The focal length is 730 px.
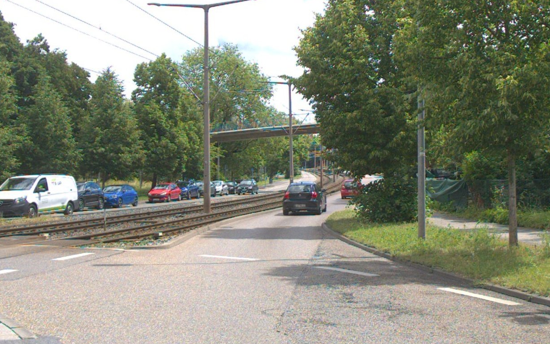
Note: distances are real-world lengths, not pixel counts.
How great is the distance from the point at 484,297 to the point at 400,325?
2.38 metres

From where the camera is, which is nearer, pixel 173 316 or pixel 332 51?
pixel 173 316

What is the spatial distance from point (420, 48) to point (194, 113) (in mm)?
64933

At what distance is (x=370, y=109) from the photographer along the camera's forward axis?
69.1ft

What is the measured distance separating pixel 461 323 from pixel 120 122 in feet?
161

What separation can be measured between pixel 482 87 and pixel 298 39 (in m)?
11.7

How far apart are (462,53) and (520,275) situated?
13.3 feet

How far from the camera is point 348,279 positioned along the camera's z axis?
11.3 metres

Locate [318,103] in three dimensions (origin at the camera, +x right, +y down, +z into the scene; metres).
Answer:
(1.38, -2.06, 23.04)

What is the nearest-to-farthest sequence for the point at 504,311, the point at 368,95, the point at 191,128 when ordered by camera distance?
the point at 504,311 → the point at 368,95 → the point at 191,128

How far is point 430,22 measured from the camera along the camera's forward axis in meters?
13.8

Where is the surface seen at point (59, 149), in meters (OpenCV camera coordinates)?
(-13.46, -1.32, 45.78)

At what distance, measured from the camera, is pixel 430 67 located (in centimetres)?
1401

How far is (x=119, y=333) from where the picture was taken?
743 cm

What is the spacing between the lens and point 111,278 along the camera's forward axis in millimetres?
11411

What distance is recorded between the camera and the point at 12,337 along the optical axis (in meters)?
7.02

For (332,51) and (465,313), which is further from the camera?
(332,51)

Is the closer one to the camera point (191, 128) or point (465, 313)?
point (465, 313)

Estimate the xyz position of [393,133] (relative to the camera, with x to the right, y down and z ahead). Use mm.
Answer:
(3754, -1170, 22948)

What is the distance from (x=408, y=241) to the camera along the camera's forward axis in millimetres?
14918

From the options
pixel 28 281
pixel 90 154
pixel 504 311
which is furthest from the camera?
pixel 90 154

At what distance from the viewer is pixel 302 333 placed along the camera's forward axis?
7.42m

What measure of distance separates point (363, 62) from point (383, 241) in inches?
255
